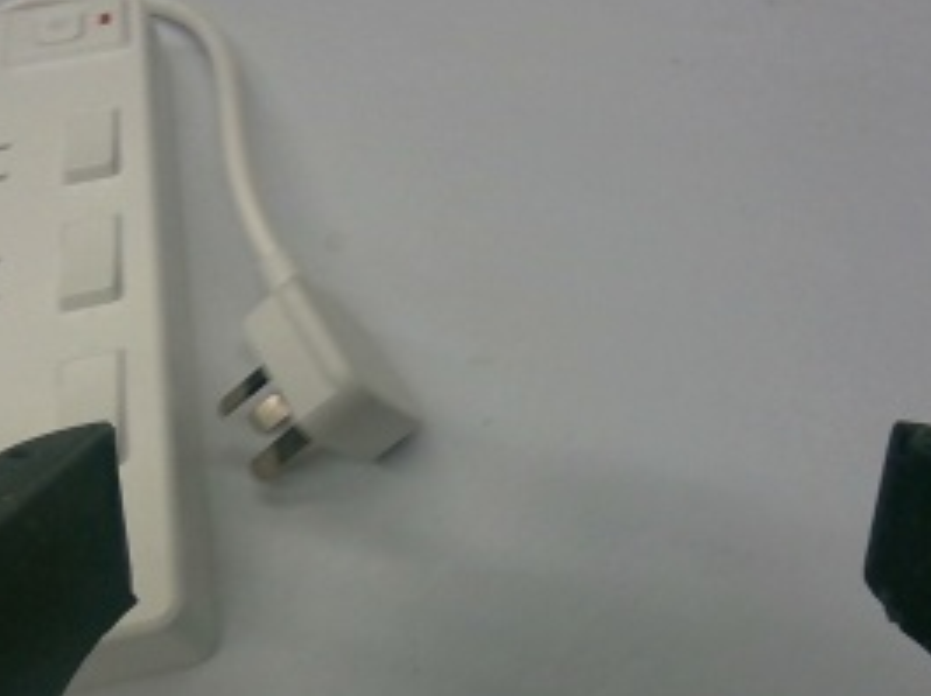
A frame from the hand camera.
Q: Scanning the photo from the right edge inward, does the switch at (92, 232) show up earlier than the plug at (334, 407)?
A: no
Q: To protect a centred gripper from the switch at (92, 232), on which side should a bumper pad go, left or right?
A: left
